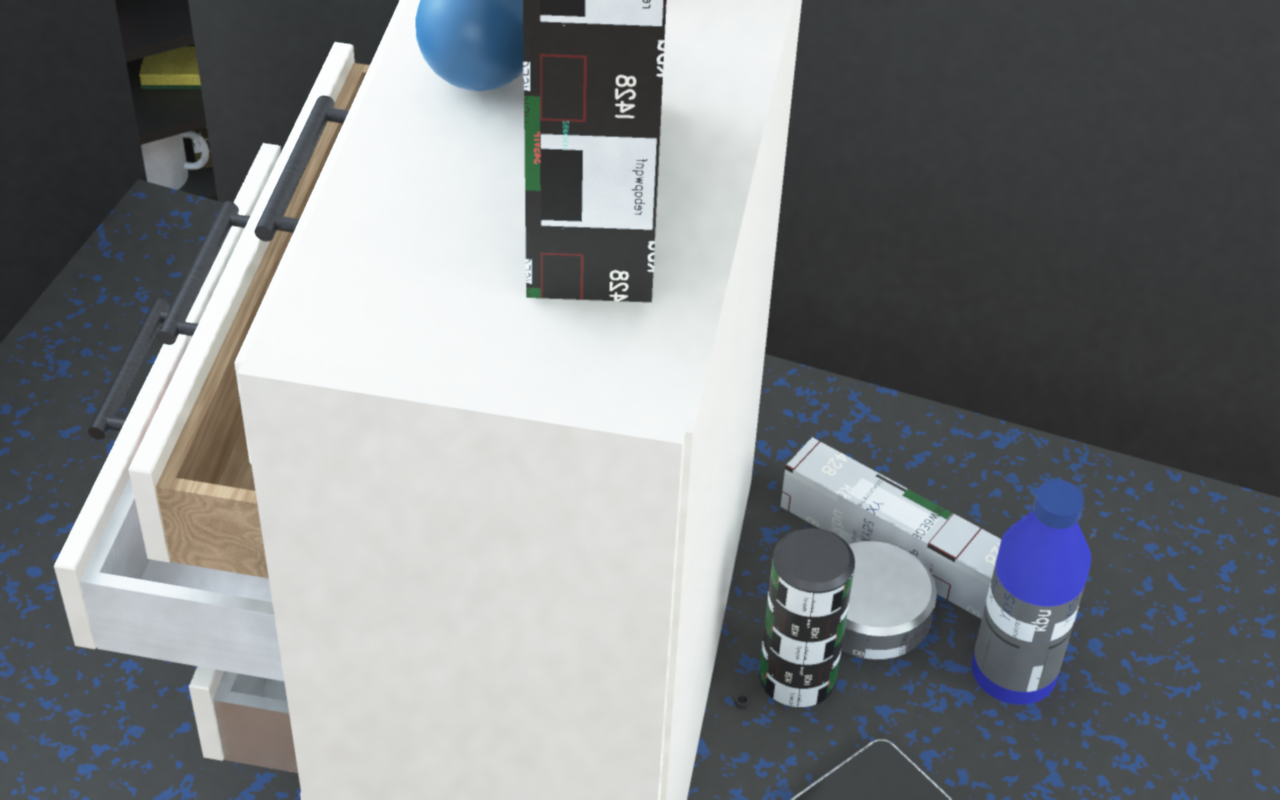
Of the point at (27,200) and the bottle located at (1033,598), the one nearer the lens is the bottle located at (1033,598).
The depth of the box located at (891,519) is 4.9 ft.
When the point at (719,261) and the can located at (887,602) are compared by distance to the camera, the closer is the point at (719,261).
